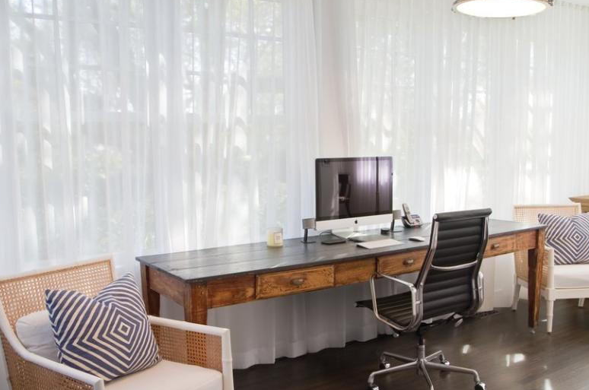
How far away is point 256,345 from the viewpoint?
330 centimetres

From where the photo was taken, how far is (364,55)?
11.9 ft

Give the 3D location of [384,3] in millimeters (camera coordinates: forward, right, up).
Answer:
(3733, 621, 1324)

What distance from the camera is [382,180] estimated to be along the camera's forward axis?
11.5ft

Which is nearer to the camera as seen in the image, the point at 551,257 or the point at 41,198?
the point at 41,198

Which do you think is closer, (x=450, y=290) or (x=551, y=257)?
(x=450, y=290)

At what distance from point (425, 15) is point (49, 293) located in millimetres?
3186

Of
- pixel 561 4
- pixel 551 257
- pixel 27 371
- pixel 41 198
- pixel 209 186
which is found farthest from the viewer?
pixel 561 4

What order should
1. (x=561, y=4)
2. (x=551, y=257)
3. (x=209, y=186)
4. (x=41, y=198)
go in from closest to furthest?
(x=41, y=198)
(x=209, y=186)
(x=551, y=257)
(x=561, y=4)

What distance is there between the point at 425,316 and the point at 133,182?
1.68m

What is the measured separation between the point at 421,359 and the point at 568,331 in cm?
157

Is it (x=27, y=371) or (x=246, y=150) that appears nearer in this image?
(x=27, y=371)

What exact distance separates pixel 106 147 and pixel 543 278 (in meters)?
3.11

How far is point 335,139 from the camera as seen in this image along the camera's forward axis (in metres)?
3.59

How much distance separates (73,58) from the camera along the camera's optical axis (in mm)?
2650

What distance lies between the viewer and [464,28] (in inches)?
165

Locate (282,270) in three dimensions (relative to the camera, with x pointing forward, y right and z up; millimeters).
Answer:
(2631, -59, -374)

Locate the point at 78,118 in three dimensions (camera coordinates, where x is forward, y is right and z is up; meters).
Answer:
(2.68, -1.09, 0.39)

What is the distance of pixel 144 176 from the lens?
2892 mm

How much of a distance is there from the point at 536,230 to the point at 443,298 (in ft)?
4.55

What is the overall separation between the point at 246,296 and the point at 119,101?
1228mm

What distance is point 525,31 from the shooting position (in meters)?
4.58

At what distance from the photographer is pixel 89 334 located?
1.97 meters
